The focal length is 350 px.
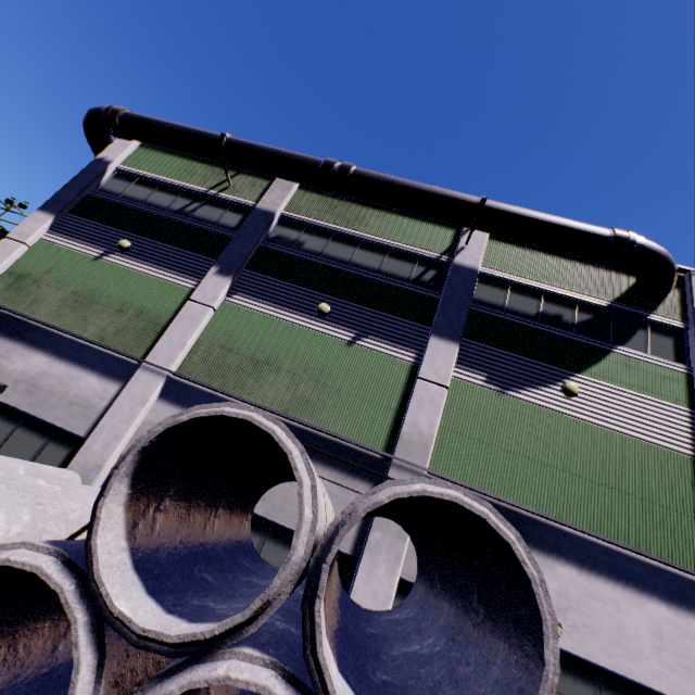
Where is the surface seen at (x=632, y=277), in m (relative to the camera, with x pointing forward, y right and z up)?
(12.53, 10.28, 2.53)

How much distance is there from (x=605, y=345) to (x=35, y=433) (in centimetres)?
1752

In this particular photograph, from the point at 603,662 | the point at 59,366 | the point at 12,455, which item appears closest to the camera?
the point at 603,662

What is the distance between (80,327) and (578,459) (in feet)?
51.6

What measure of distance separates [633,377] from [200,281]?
572 inches

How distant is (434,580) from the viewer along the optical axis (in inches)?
235

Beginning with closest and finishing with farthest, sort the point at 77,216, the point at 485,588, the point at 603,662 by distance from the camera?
the point at 485,588, the point at 603,662, the point at 77,216

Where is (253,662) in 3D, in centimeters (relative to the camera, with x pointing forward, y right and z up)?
(271, -73, -246)

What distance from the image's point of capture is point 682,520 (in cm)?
888

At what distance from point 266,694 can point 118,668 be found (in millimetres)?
1325

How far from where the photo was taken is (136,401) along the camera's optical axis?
1009 cm

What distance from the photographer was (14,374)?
10.7 meters

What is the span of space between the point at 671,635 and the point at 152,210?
2033 cm

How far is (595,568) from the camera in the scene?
8391 mm

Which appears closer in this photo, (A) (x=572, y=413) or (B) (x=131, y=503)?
(B) (x=131, y=503)

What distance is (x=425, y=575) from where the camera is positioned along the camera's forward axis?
6.72 m

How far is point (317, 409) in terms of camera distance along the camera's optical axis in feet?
33.5

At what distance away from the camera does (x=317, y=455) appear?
31.5 feet

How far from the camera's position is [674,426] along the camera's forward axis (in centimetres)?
1001

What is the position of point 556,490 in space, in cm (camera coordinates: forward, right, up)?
(920, 554, -378)

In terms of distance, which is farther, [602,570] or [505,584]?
[602,570]

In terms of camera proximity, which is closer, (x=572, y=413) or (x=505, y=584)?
(x=505, y=584)

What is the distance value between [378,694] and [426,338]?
909cm
